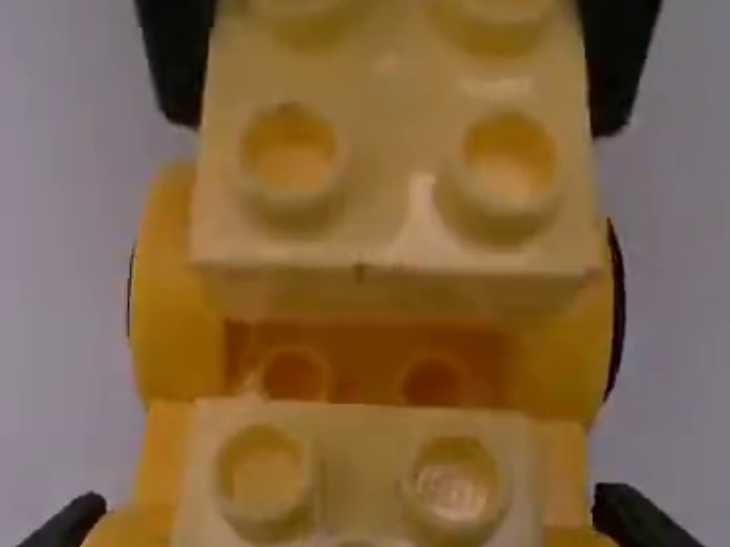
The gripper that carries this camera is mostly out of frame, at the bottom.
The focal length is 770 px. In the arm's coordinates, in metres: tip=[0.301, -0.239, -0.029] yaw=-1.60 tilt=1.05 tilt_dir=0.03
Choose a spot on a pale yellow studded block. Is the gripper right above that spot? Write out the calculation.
Pale yellow studded block: at (364, 463)
Spot straight below the gripper: (354, 532)
Error right in the picture ≈ 0.004 m
Error up in the picture ≈ -0.004 m
Picture right, in the arm's axes = (cos(yaw), sin(yaw)) = (cos(-1.60), sin(-1.60)) = (-0.029, -1.000)
Picture up, in the arm's axes = (-sin(yaw), cos(yaw)) = (1.000, -0.029)
Move = error right × picture right + error up × picture up = 0.004 × (-0.029, -1.000) + (-0.004) × (1.000, -0.029) = (-0.004, -0.004) m
New position = tip + move = (0.301, -0.239) + (-0.004, -0.004) = (0.297, -0.243) m
Length of the move = √((-0.004)² + (-0.004)²) = 0.006 m
Lined up (within 0.02 m)? 0.006 < 0.02, so yes
